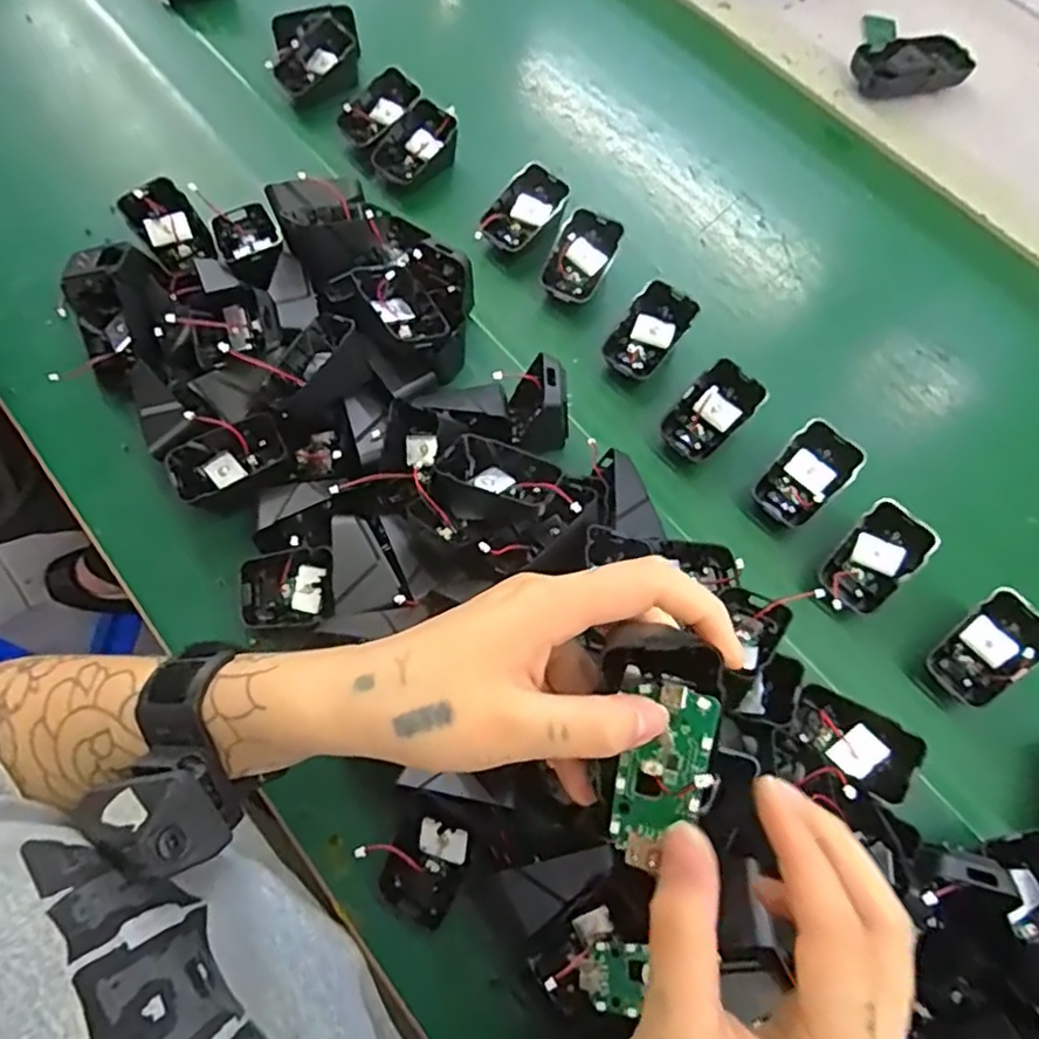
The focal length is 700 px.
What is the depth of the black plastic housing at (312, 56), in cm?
59.7
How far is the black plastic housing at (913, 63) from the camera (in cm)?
64.2
